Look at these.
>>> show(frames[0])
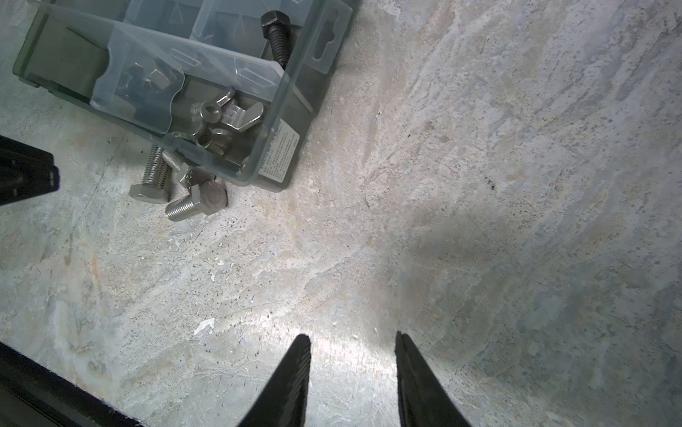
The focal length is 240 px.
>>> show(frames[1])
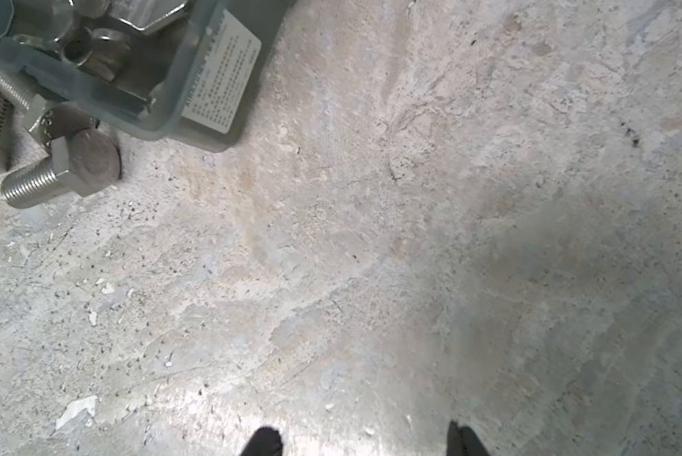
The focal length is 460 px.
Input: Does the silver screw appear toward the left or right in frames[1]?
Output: left
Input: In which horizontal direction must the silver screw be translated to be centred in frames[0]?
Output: right
